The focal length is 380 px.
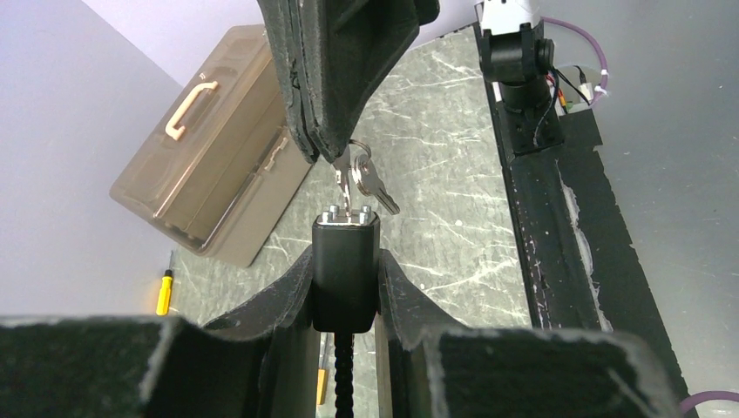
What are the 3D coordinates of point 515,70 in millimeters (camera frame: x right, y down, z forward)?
(190, -183, 483)

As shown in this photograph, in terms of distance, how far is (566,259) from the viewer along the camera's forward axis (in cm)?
46.1

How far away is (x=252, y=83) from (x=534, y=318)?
0.545 metres

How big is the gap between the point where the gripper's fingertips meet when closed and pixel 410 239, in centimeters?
43.6

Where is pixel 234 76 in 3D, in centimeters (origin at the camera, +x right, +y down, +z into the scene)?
(-22.8, -23.0, 63.7)

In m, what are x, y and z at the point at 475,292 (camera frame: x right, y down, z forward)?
(0.141, 0.107, 0.496)

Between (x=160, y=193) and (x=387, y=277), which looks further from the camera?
(x=160, y=193)

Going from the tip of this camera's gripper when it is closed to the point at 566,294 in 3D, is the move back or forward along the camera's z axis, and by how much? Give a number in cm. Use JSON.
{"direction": "forward", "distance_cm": 29.5}

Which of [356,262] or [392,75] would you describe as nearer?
[356,262]

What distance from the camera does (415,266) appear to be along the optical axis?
0.554 metres

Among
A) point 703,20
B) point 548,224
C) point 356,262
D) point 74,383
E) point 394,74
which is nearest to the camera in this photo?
point 74,383

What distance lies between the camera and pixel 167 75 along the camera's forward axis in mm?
912

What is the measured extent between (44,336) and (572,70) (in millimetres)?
689

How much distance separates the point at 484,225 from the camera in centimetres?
53.4

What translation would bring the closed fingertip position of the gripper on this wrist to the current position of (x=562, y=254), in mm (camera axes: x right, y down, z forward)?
(248, 37, 317)

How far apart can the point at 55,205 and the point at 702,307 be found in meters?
0.934

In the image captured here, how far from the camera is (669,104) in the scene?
48.9 centimetres

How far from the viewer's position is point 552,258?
470mm

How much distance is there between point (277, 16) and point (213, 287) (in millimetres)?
714

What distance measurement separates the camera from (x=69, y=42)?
72.2cm

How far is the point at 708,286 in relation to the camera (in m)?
0.385

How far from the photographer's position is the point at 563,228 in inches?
18.89

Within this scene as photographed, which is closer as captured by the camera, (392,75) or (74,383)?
(74,383)

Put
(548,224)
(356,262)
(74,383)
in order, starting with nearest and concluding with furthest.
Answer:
(74,383), (356,262), (548,224)

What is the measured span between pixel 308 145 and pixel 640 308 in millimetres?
447

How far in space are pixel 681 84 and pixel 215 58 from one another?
743 mm

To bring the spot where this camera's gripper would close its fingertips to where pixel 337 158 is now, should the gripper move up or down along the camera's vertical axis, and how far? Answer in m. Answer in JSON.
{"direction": "up", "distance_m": 0.033}
